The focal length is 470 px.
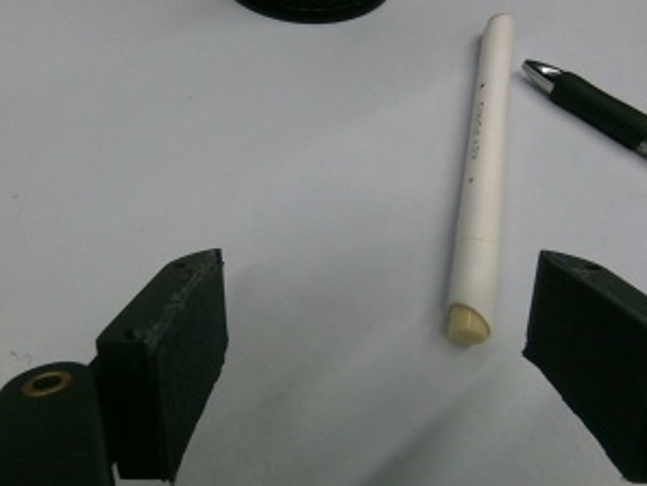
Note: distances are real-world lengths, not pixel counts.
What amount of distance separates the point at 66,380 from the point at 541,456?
11.4 cm

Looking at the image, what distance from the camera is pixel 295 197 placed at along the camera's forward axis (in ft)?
0.514

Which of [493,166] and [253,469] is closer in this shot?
[253,469]

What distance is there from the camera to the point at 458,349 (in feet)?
0.439

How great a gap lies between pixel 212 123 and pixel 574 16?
0.178 m

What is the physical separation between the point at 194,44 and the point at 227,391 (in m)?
0.140

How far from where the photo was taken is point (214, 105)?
17.6cm

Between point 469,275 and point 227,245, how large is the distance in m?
0.073

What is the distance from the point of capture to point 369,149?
16.9 centimetres

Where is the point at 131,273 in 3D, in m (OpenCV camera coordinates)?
(-0.056, 0.009, 0.140)

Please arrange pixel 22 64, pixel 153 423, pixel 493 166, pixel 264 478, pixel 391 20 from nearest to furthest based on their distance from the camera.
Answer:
pixel 153 423, pixel 264 478, pixel 493 166, pixel 22 64, pixel 391 20

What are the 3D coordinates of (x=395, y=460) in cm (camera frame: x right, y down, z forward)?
(1.8, 5.5, 11.8)

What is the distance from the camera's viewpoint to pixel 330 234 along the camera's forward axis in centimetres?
15.0

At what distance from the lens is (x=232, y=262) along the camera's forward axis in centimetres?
14.4

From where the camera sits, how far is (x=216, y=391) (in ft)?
0.411

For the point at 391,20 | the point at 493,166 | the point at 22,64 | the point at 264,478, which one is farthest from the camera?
the point at 391,20

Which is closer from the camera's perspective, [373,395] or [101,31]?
[373,395]

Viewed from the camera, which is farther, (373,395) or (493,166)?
(493,166)

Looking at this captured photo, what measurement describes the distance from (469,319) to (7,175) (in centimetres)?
15.1

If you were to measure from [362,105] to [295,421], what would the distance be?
0.116m

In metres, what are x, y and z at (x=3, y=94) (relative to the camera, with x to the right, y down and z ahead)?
(-0.116, -0.054, 0.174)

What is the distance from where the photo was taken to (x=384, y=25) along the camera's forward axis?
0.207m

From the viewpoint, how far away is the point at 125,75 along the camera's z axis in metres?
0.182
